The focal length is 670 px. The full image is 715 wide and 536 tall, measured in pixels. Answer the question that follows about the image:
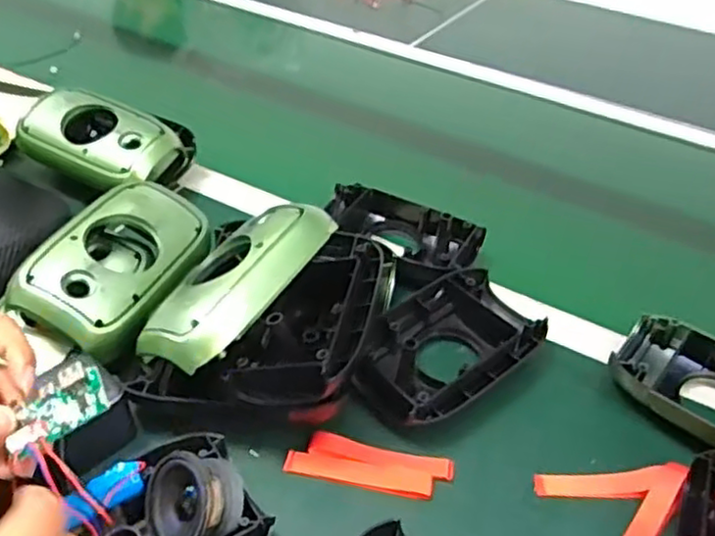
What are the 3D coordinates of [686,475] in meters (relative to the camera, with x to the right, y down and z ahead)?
(0.219, 0.139, 0.438)

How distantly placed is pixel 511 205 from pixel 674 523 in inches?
36.65

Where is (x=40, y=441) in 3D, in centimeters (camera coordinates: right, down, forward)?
(-16.0, 8.8, 34.4)

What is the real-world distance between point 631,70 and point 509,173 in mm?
277

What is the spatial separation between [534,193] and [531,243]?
96mm

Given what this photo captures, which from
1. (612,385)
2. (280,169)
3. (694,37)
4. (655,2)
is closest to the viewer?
(612,385)

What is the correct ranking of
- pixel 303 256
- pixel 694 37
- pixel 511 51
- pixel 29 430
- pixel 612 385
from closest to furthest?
pixel 29 430, pixel 303 256, pixel 612 385, pixel 694 37, pixel 511 51

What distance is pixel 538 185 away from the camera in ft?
4.156

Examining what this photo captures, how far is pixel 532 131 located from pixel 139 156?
0.818m

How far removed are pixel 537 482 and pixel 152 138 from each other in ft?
1.521

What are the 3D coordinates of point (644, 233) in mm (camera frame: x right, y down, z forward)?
(489, -58, 1132)

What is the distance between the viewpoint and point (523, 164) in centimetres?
127.5

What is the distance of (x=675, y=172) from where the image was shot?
1.079 m

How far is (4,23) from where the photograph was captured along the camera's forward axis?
5.300ft

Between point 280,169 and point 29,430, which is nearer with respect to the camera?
point 29,430

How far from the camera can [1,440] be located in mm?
343

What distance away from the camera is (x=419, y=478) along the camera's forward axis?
1.479 ft

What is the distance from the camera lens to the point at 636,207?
1.142 meters

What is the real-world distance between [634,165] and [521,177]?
0.216 m

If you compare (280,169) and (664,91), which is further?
(280,169)

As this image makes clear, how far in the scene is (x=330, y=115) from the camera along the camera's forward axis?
53.65 inches

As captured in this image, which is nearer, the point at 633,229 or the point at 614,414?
the point at 614,414

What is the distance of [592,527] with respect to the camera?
43.0 centimetres
